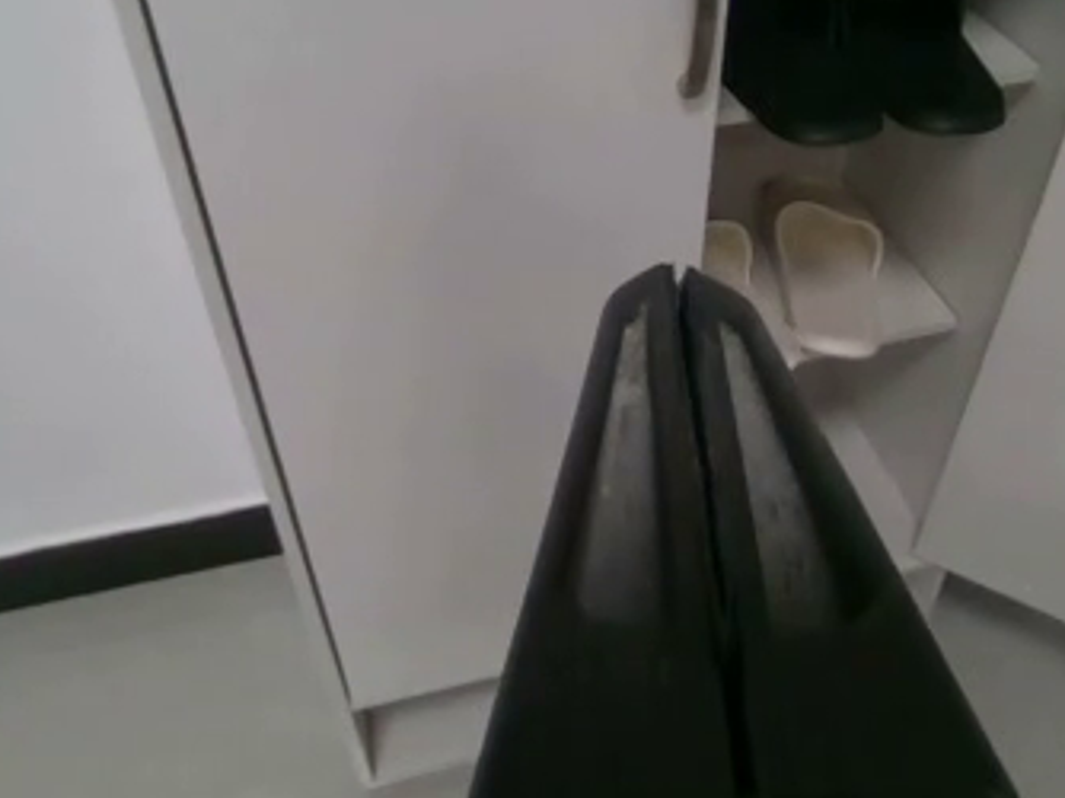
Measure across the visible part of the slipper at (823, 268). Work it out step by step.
Real size ≈ 6.9 cm
Opposite edges: (779, 268), (878, 268)
Apparent size = 878 − 779 = 99 px
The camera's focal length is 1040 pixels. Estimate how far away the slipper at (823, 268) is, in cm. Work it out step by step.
Distance from the camera = focal length × real size / apparent size = 1040 × 6.9 / 99 = 72.5 cm
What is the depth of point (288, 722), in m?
0.81
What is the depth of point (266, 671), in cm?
83.8
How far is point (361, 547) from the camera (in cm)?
56.8
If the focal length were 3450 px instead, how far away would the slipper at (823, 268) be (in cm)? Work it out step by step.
Distance from the camera = focal length × real size / apparent size = 3450 × 6.9 / 99 = 240.5 cm
